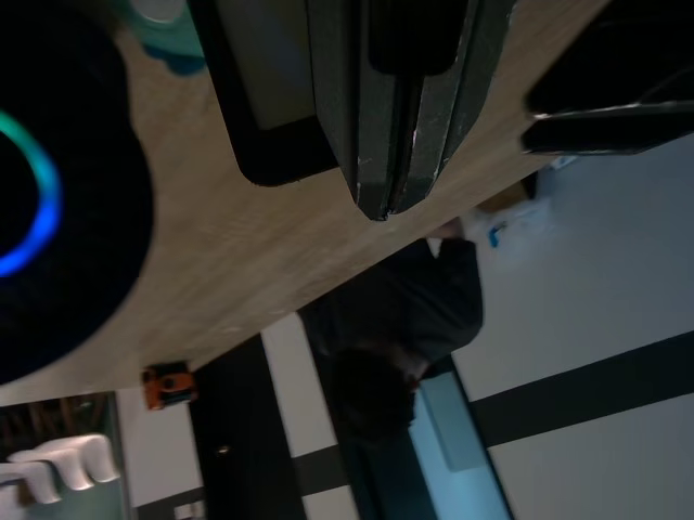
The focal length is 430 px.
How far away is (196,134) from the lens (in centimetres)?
32.8

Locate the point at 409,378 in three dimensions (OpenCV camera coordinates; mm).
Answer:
(140, 248, 1000)

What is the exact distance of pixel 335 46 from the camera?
0.063 metres

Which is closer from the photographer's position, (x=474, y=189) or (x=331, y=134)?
(x=331, y=134)

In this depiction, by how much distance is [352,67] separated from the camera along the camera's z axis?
6.4cm

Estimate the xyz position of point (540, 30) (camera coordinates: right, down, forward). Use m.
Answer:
(0.151, -0.190, 0.337)

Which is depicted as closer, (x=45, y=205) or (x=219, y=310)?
(x=45, y=205)

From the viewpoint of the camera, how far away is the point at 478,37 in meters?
0.063

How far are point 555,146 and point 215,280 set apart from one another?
53.7cm

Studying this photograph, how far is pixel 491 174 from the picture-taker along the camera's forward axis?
1.857 ft

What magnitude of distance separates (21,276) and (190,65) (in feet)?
0.409

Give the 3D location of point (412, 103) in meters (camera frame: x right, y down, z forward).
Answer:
(0.010, -0.027, 0.068)

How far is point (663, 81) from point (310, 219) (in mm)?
427

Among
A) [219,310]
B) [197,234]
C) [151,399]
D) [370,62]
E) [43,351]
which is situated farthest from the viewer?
[151,399]

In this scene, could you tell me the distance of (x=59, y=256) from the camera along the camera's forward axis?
6.78 inches

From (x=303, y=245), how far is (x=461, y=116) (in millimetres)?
515

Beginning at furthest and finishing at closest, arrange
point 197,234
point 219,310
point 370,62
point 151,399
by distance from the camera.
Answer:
point 151,399
point 219,310
point 197,234
point 370,62

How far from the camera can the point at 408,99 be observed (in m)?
0.068

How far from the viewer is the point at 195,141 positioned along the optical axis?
0.334 meters

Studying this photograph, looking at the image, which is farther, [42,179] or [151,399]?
[151,399]

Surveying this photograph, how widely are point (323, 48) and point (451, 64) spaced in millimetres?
20

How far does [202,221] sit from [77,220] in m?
0.278

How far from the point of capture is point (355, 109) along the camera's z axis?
2.77 inches
